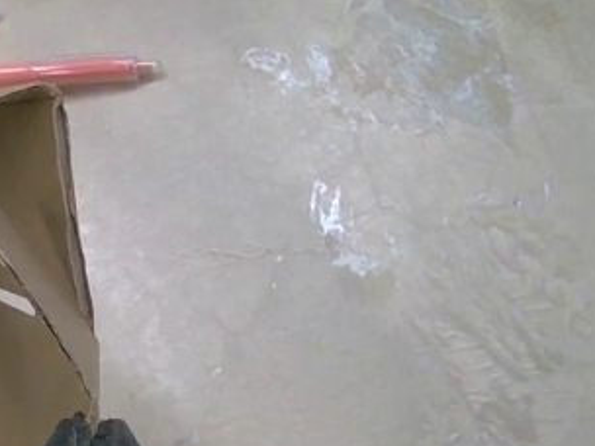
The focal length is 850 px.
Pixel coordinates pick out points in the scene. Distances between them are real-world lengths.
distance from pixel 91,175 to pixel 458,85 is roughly sixteen centimetres
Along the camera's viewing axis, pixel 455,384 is thirty-three centimetres out.
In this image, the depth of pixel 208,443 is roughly thirty-two centimetres.
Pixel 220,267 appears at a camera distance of thirty-five centimetres.
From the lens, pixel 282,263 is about thirty-five centimetres away.
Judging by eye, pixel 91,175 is thirty-seven centimetres from the camera.
